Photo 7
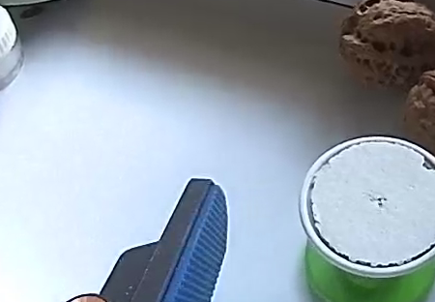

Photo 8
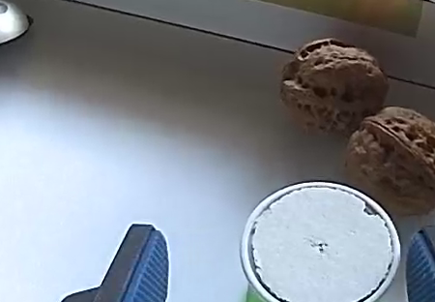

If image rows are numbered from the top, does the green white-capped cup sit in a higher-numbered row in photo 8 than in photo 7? Yes.
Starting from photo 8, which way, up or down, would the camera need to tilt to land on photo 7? Down.
